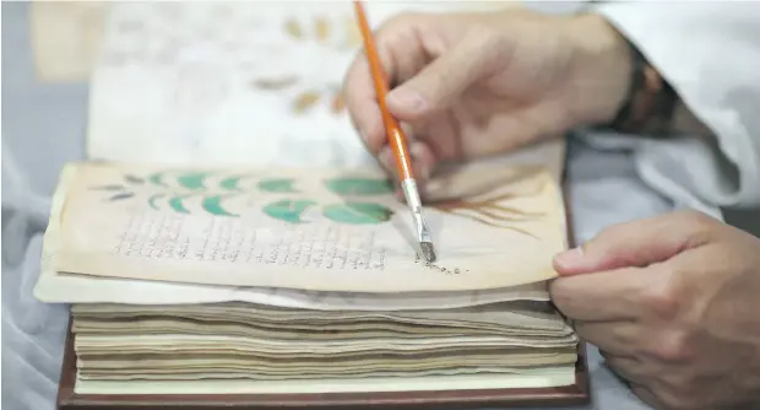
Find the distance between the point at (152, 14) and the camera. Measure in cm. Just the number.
85
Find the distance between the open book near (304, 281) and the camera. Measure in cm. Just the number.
62
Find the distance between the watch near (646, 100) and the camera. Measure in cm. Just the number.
78
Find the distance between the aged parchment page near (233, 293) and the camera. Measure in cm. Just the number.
62
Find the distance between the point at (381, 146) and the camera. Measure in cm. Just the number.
72
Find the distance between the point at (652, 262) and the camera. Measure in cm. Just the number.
64
